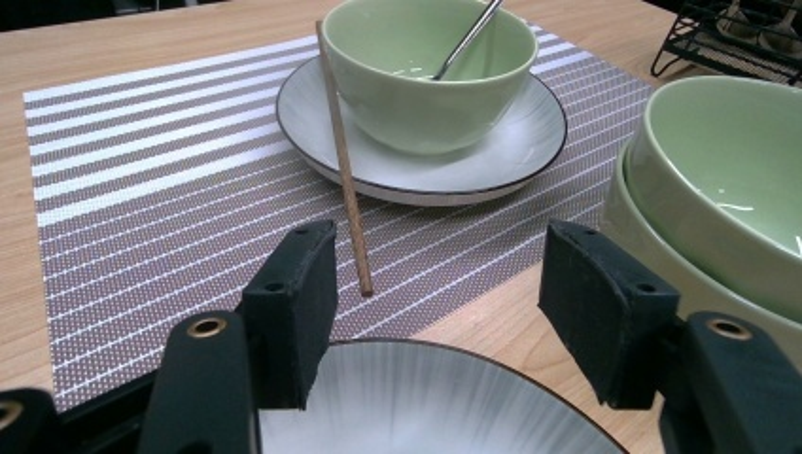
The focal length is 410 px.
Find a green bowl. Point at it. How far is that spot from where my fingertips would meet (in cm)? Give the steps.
Where the fingertips would meet: pixel (436, 255), depth ≈ 11.4 cm
Green bowl: pixel (390, 38), depth ≈ 27.5 cm
Ahead = object depth − fingertip depth = 27.5 − 11.4 = 16.1 cm
Right of the fingertips ≈ -1.7 cm
Down from the fingertips ≈ -13.5 cm
Straight-line distance = √(ahead² + right² + down²) = √(16.1² + (-1.7)² + (-13.5)²) = 21.1 cm
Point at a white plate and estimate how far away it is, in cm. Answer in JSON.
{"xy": [471, 174], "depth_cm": 25.0}
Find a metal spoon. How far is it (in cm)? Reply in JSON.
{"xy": [475, 27], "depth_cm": 26.0}
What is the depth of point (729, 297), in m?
0.132
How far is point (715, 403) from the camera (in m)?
0.053
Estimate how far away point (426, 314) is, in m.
0.192
